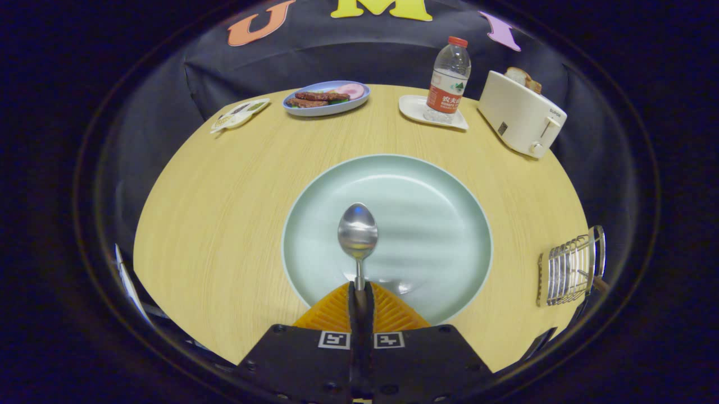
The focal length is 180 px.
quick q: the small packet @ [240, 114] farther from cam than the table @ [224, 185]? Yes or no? yes
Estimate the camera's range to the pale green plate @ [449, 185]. About 19.2 cm from the camera.
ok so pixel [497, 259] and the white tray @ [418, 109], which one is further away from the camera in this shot That would be the white tray @ [418, 109].
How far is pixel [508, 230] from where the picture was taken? Looks like 17.6 cm.
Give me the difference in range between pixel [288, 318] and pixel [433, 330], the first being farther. I'd say 6.8 cm.
